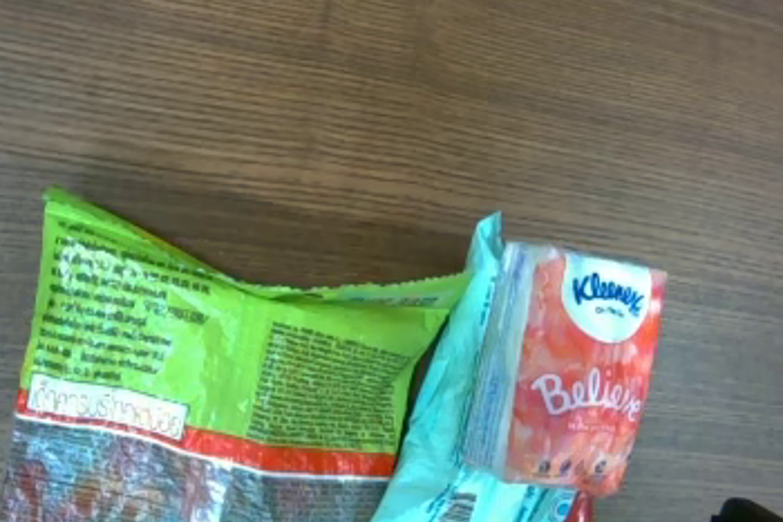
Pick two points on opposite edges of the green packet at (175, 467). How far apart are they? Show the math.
True size ≈ 12.0 cm
Edge pixels: (12, 437), (375, 504)
Size in the image = √((375 - 12)² + (504 - 437)²) = 369 px
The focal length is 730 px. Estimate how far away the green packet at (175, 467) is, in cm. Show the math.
Depth = focal length · true size / size in the image = 730 · 12.0 / 369 = 23.7 cm
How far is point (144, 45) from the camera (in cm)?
24.8
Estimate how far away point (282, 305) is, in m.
0.235
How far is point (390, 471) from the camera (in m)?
0.251
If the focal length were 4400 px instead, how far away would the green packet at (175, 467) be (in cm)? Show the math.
Depth = focal length · true size / size in the image = 4400 · 12.0 / 369 = 143.1 cm
